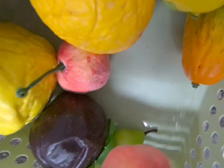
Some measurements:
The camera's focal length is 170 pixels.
| the dark plum at (69, 132) - width | 5.1 centimetres. |
